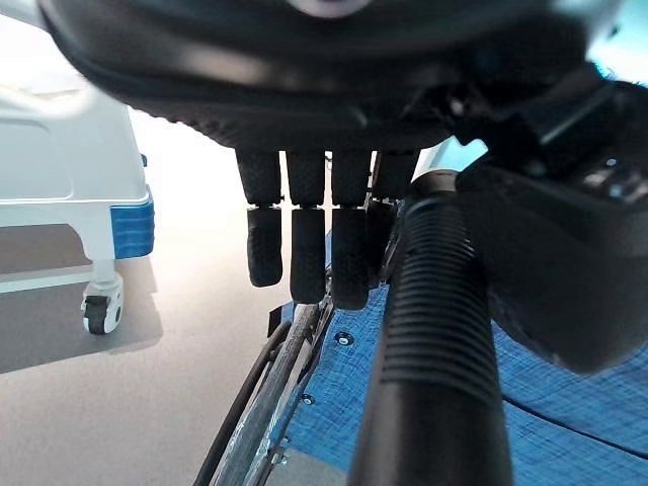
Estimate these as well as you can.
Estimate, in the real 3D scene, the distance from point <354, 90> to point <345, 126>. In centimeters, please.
1.3
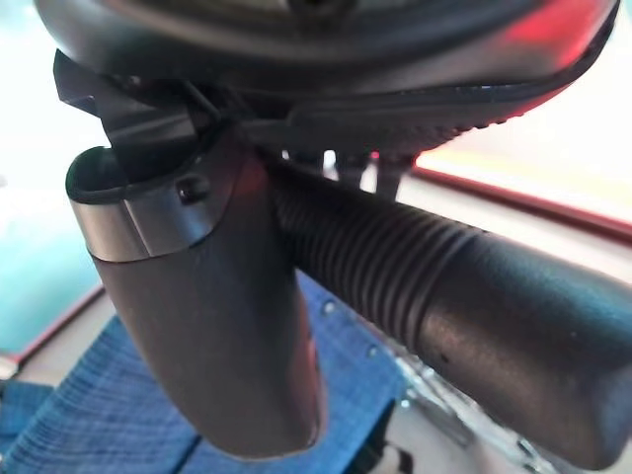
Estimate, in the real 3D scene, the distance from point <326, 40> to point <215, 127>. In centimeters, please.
2.9
